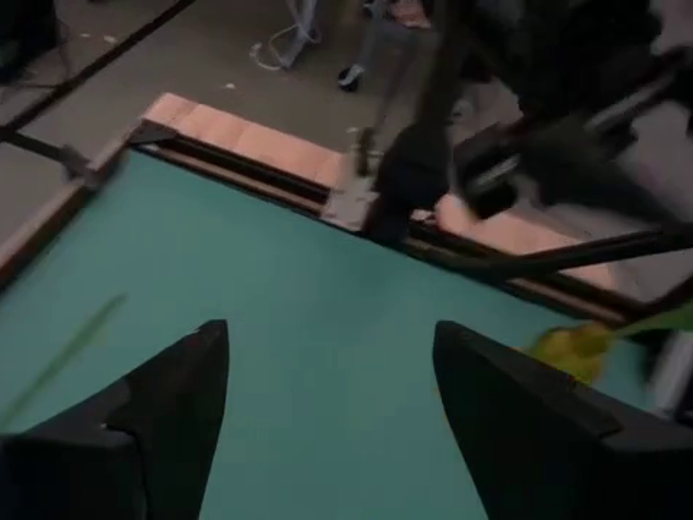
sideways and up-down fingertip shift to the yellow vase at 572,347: right: 262mm / down: 177mm
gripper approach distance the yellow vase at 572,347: 307mm
